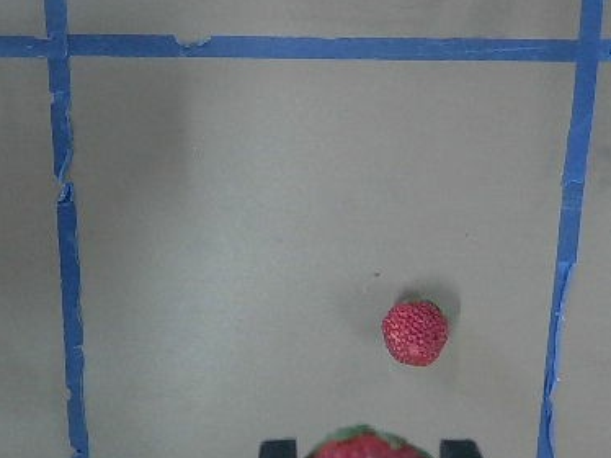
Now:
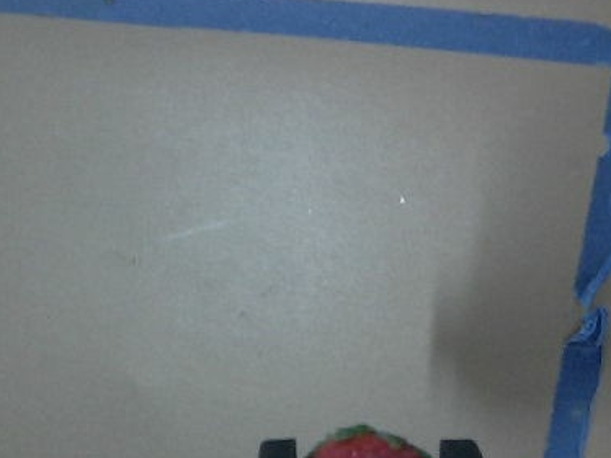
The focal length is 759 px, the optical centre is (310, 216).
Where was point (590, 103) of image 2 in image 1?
[41, 77]
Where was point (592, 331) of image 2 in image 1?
[67, 194]
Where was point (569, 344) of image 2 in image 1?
[58, 203]
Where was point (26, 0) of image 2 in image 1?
out of view
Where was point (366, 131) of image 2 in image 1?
out of view
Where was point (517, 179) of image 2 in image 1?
[14, 120]
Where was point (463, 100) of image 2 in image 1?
out of view
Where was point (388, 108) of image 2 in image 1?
out of view
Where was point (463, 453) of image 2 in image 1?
on the gripper
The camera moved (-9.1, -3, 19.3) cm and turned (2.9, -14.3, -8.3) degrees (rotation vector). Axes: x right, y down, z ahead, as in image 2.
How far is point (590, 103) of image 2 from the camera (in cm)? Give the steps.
Same point in image 1: (41, 77)
Lens distortion: small
With the camera's turn undone = (41, 77) rotated by (-2.9, 14.3, 8.3) degrees = (260, 101)
Disparity in x = 260 − 590 = -330 px
Pixels from centre = 260 − 310 = -50 px
Depth = (focal length × move right − pixels from centre × move ahead) / disparity = (759 × (-9.1) − (-50) × 19.3) / (-330) = (-6906.9 − (-965)) / (-330) = -5941.9 / (-330) = 18.0 cm
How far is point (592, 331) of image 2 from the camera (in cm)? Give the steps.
Same point in image 1: (67, 194)
Lens distortion: small
With the camera's turn undone = (67, 194) rotated by (-2.9, 14.3, 8.3) degrees = (266, 213)
Disparity in x = 266 − 592 = -326 px
Pixels from centre = 266 − 310 = -44 px
Depth = (focal length × move right − pixels from centre × move ahead) / disparity = (759 × (-9.1) − (-44) × 19.3) / (-326) = (-6906.9 − (-849.2)) / (-326) = -6057.7 / (-326) = 18.6 cm
